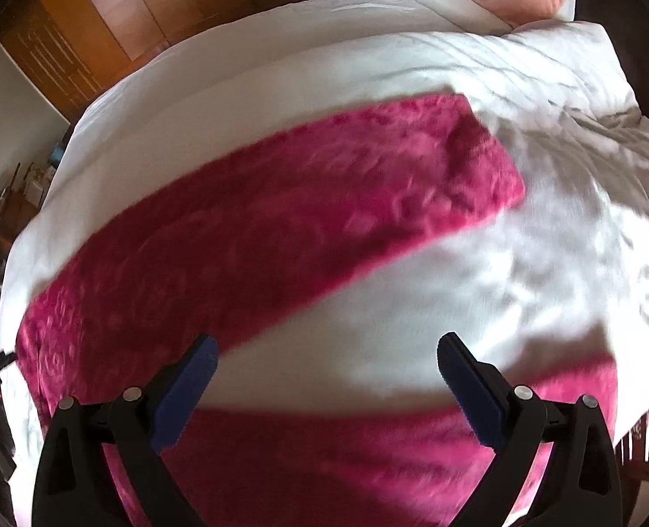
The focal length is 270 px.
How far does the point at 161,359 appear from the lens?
0.23 metres

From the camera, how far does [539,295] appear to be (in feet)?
0.66

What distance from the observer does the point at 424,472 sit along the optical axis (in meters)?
0.18

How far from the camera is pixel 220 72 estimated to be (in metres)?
0.63

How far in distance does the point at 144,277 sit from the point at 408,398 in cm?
29.5

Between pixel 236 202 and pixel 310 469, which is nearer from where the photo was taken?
pixel 310 469

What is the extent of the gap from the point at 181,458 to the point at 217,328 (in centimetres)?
15.8

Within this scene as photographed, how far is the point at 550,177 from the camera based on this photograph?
218mm

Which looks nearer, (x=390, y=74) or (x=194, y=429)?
(x=194, y=429)

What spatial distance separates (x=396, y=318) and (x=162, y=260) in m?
0.24

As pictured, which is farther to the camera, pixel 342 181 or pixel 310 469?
pixel 342 181

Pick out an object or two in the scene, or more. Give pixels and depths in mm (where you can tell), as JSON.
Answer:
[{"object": "rumpled white duvet", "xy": [572, 101]}, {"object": "white bed", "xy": [505, 258], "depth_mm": 223}]

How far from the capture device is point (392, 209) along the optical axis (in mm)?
243

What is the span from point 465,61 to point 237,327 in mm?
470

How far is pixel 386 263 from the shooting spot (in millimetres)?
242

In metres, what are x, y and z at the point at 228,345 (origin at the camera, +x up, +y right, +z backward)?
(-0.076, -0.089, -0.237)

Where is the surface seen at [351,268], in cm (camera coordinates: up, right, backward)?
(-0.4, 2.3, -23.6)

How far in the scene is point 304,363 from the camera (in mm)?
230
